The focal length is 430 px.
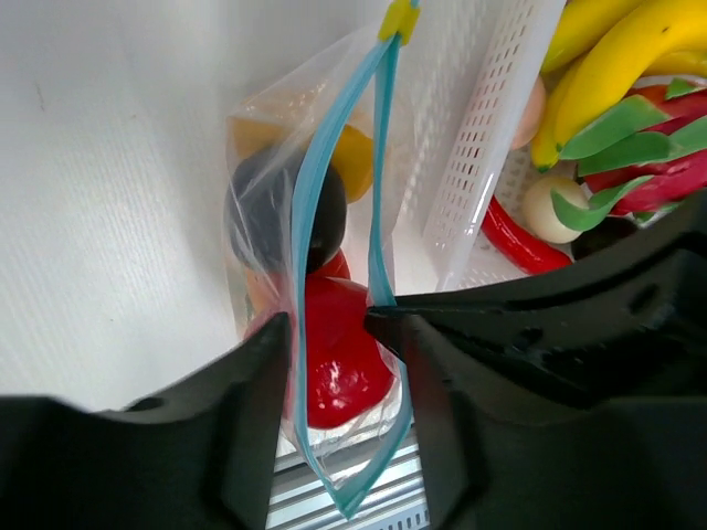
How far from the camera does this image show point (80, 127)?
0.248m

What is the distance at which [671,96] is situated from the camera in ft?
0.924

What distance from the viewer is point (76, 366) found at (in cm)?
29.8

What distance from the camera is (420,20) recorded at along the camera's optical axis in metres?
0.287

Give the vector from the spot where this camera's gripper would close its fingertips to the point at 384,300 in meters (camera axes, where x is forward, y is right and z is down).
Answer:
(0.025, 0.014, -0.006)

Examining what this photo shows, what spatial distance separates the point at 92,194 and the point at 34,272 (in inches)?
2.46

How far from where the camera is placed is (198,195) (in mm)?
283

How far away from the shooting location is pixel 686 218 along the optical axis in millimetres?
99

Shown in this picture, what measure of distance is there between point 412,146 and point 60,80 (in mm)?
223

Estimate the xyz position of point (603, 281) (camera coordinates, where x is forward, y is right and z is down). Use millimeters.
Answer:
(112, 65, 3)

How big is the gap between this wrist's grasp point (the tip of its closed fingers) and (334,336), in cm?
4.1

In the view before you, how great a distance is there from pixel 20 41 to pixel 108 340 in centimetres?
18.6

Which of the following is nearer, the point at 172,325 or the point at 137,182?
the point at 137,182

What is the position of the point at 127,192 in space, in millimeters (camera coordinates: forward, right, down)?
(269, -143, -48)

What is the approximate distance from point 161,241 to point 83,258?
4.9cm

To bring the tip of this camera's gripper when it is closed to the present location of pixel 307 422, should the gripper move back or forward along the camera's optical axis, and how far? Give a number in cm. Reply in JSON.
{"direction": "forward", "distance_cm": 4.0}

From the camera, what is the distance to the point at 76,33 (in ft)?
0.762

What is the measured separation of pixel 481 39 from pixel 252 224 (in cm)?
22.4

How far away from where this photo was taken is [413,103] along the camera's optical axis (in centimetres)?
30.7

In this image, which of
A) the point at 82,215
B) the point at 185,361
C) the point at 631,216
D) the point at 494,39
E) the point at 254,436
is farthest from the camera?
the point at 631,216

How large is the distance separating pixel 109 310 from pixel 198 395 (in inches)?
10.03

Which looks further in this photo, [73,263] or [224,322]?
[224,322]

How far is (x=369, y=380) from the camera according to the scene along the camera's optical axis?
0.192 m

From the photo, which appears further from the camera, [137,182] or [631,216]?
[631,216]

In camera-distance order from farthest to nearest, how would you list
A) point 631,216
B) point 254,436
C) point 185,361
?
1. point 631,216
2. point 185,361
3. point 254,436

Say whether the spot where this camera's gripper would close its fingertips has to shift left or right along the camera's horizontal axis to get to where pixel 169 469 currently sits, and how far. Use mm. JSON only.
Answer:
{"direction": "left", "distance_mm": 21}

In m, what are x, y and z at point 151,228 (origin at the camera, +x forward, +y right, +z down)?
(0.281, -0.133, -0.027)
